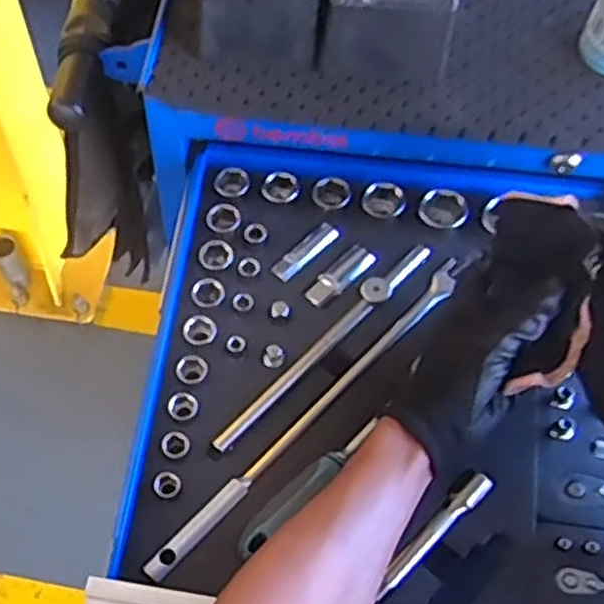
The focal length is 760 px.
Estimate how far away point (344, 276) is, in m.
0.626
